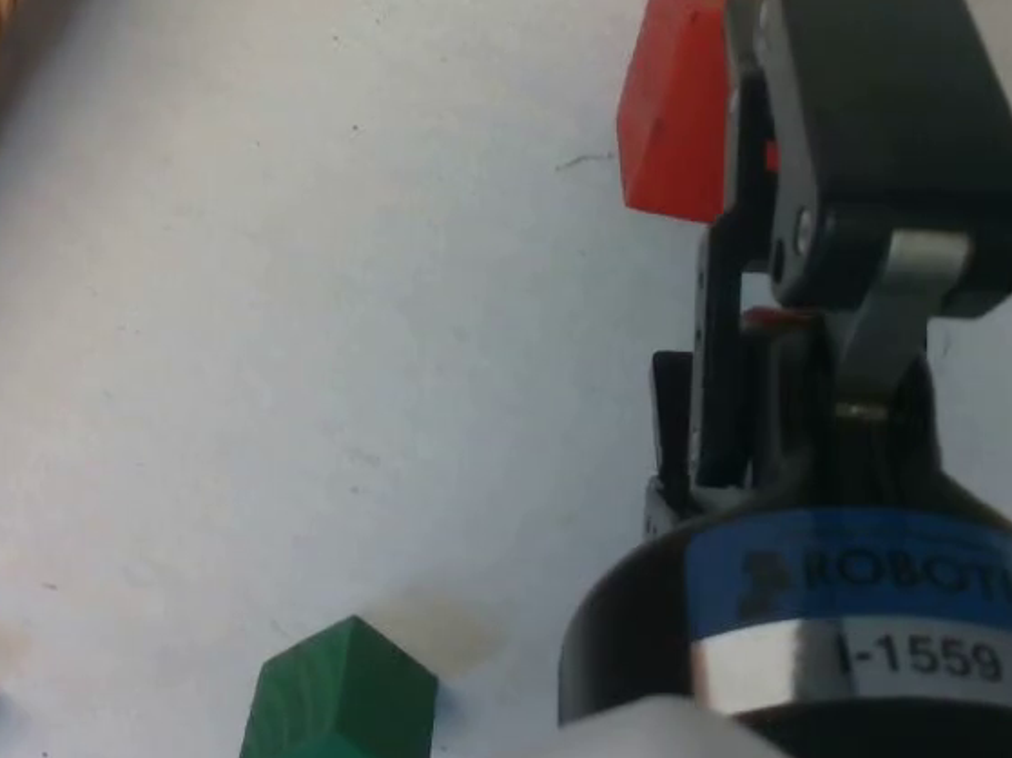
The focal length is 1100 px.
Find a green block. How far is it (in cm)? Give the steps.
Location: (341, 700)
Endpoints: (256, 690), (436, 690)
Span in pixels = 436 - 256 = 180 px
Physical span ~ 6.8 cm
Depth = focal length * physical span / span in pixels = 1100 * 6.8 / 180 = 41.6 cm
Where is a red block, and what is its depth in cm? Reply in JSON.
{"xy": [671, 107], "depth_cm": 23.9}
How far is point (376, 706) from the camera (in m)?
0.40
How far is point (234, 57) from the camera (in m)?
0.28
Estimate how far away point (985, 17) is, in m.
0.28
